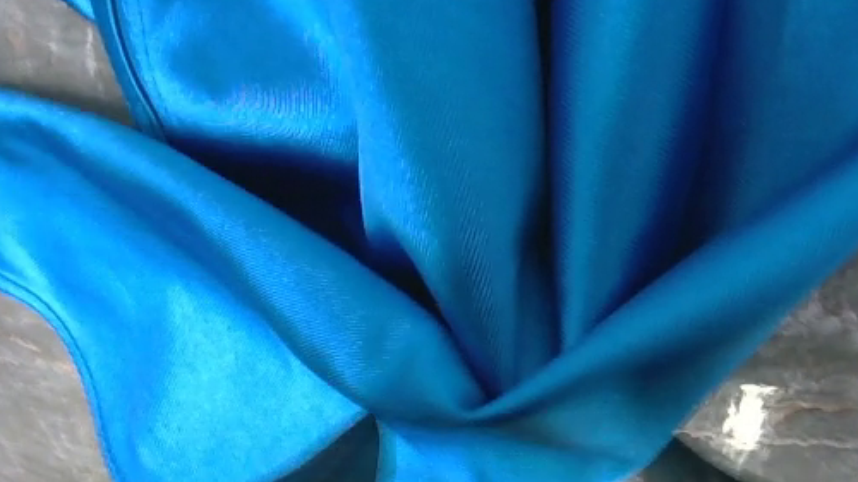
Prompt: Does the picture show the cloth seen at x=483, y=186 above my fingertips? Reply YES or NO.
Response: YES

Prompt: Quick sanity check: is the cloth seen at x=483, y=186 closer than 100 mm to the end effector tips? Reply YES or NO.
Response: YES

